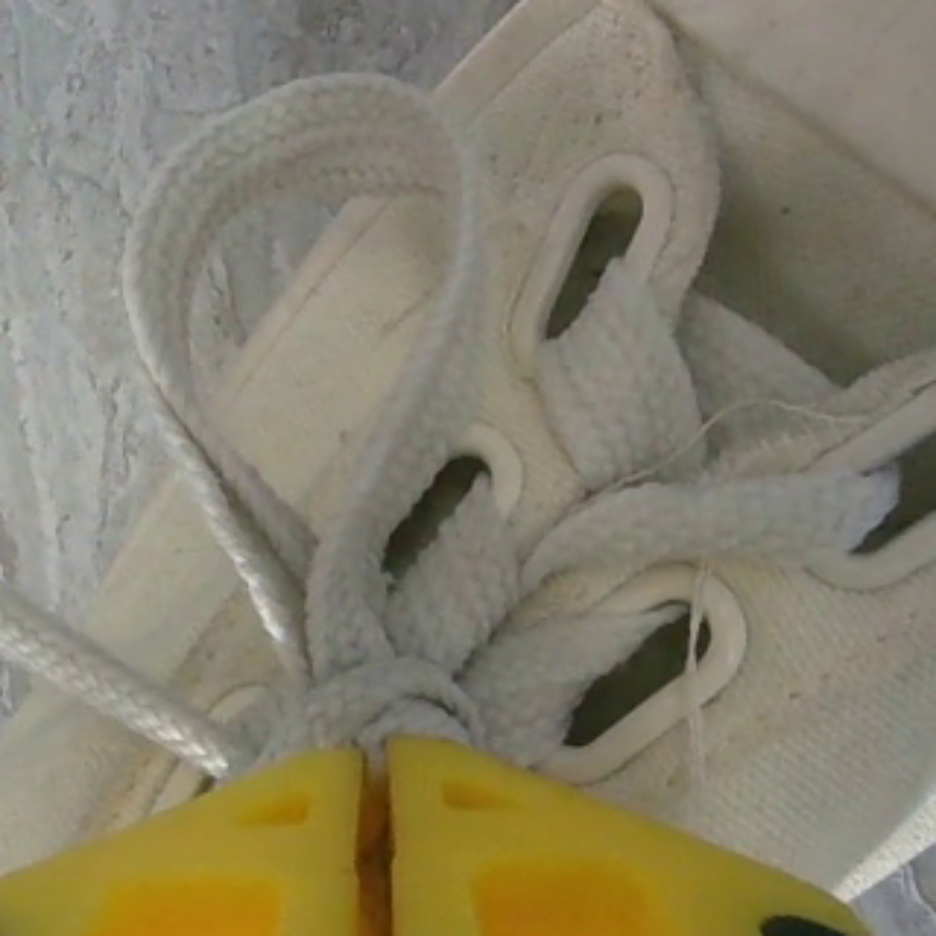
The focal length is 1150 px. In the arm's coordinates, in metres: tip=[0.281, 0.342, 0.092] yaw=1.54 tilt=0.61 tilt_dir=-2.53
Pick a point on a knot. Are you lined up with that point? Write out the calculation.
Knot: pixel (367, 703)
Where the gripper would land, going straight down: (582, 629)
Offset right in the picture ≈ 0.000 m
Offset up in the picture ≈ 0.008 m, ignoring height (the point only appears below the landing spot because of the viewpoint)
Picture right, in the arm's axes = (cos(yaw), sin(yaw)) = (cos(1.54), sin(1.54)) = (0.031, 1.000)
Picture up, in the arm's axes = (-sin(yaw), cos(yaw)) = (-1.000, 0.031)
Move = offset right × picture right + offset up × picture up = 0.000 × (0.031, 1.000) + 0.008 × (-1.000, 0.031) = (-0.008, 0.000) m
Target = tip + move = (0.281, 0.342) + (-0.008, 0.000) = (0.273, 0.342) m
Length of the move = √((-0.008)² + 0.000²) = 0.008 m
Lined up (within 0.02 m)? 0.008 < 0.02, so yes
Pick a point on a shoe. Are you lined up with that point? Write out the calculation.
Shoe: pixel (761, 410)
Where the gripper would land, going straight down: (582, 629)
Offset right in the picture ≈ 0.029 m
Offset up in the picture ≈ 0.032 m
Picture right, in the arm's axes = (cos(yaw), sin(yaw)) = (cos(1.54), sin(1.54)) = (0.031, 1.000)
Picture up, in the arm's axes = (-sin(yaw), cos(yaw)) = (-1.000, 0.031)
Move = offset right × picture right + offset up × picture up = 0.029 × (0.031, 1.000) + 0.032 × (-1.000, 0.031) = (-0.031, 0.030) m
Target = tip + move = (0.281, 0.342) + (-0.031, 0.030) = (0.250, 0.372) m
Length of the move = √((-0.031)² + 0.030²) = 0.043 m
Lined up (within 0.02 m)? 0.043 ≥ 0.02, so no
